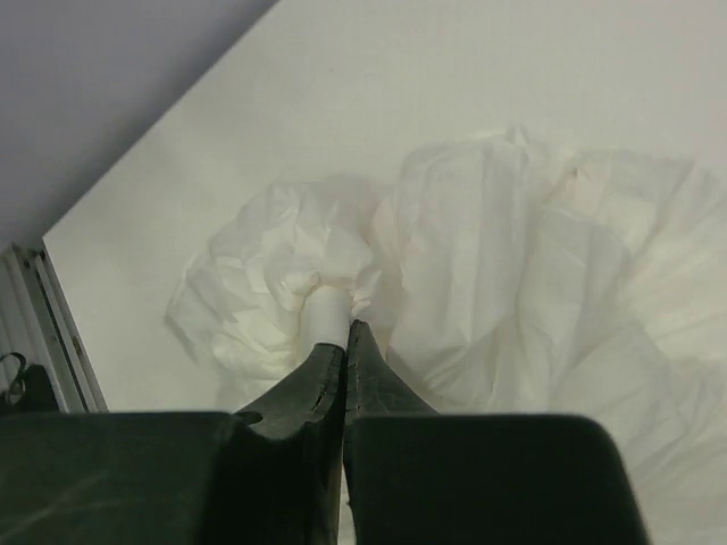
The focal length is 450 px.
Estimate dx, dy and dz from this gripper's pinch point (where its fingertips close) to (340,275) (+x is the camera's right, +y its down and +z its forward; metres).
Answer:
(-0.007, -0.019, 0.058)

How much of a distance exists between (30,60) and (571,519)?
0.627 m

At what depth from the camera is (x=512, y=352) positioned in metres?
0.300

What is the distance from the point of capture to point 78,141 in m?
0.555

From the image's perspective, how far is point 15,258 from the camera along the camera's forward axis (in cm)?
59.0

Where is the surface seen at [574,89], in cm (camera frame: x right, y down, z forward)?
(18.0, -16.2, 38.5)

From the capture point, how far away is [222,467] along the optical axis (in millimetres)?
32

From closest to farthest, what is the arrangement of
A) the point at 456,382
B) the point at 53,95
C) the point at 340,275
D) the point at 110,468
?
the point at 110,468
the point at 340,275
the point at 456,382
the point at 53,95

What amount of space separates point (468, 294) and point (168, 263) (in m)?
0.343

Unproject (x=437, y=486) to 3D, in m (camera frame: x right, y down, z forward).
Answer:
(0.005, 0.014, 0.030)

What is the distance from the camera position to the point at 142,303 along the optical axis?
0.484m

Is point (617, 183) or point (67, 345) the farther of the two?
point (67, 345)

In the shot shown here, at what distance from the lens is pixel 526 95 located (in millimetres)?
400

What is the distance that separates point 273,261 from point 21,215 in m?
0.541

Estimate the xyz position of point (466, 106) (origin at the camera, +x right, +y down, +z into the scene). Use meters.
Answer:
(0.094, -0.159, 0.419)

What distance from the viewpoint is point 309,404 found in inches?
3.23

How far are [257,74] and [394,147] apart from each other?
0.223 meters

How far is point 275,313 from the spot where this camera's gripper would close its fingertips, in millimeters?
78

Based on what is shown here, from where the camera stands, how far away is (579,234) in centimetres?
32.8

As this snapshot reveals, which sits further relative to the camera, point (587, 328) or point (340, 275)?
point (587, 328)

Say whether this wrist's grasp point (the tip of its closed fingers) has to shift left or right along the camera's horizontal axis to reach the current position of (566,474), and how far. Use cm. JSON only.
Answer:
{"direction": "right", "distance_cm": 1.9}

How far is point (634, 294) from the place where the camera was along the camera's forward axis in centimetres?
31.8

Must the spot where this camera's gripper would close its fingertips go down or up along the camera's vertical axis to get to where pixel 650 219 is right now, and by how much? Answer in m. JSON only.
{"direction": "up", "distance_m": 0.061}

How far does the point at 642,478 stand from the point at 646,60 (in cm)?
32.6

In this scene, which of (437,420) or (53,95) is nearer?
(437,420)

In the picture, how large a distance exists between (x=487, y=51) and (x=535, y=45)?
43 mm

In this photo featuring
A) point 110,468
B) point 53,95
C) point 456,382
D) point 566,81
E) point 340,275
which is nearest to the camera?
point 110,468
